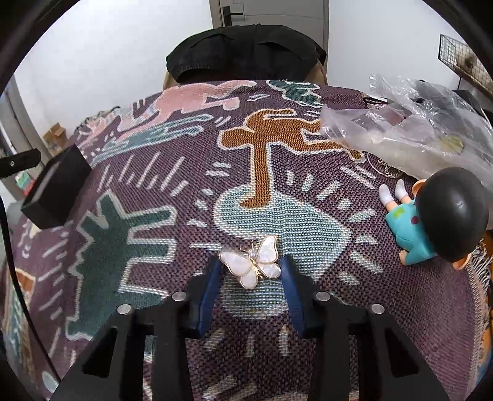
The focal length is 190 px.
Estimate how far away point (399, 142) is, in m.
0.113
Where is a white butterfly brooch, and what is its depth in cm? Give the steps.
Location: (250, 265)
Edges: (230, 272), (278, 256)
Size in pixels = sqrt((278 - 230)**2 + (272 - 256)**2) = 51 px
Physical size ~ 3.5 cm
Depth = focal length * physical size / size in pixels = 190 * 3.5 / 51 = 13.0 cm
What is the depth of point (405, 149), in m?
0.112
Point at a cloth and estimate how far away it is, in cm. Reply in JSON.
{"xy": [197, 169], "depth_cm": 19.5}
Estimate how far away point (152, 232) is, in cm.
15.3
